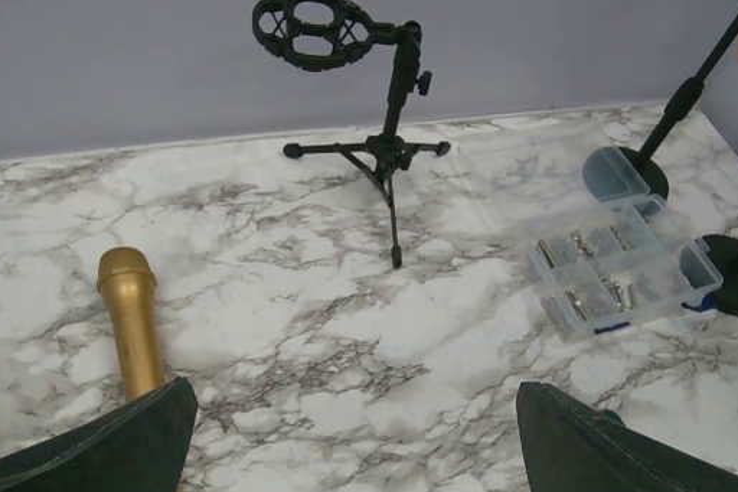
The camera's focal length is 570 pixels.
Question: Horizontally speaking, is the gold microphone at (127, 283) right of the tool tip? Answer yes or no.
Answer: no

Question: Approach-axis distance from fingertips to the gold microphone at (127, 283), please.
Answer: 10.2 inches

